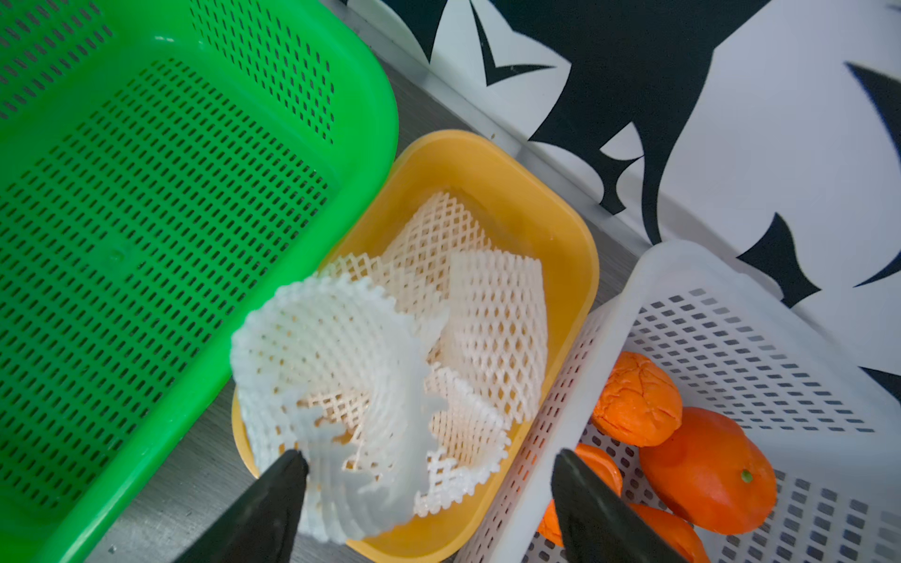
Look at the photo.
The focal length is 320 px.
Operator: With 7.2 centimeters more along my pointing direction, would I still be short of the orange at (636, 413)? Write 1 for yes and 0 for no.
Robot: 1
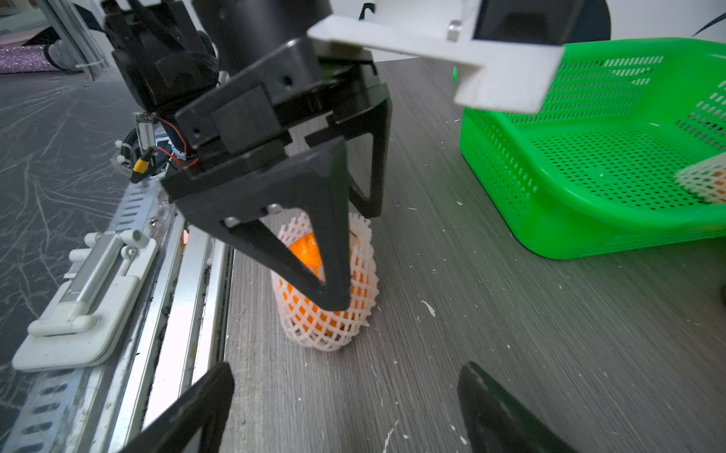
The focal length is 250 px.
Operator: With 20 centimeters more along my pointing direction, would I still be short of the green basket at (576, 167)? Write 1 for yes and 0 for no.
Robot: 1
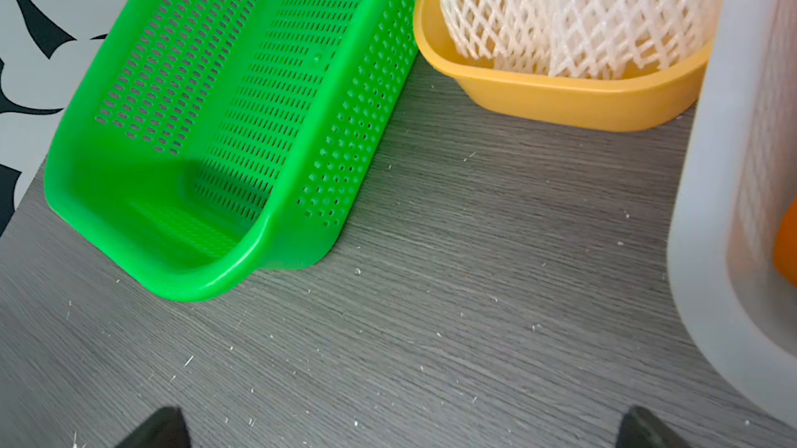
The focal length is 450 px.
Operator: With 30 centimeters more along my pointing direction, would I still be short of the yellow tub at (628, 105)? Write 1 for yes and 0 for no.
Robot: 0
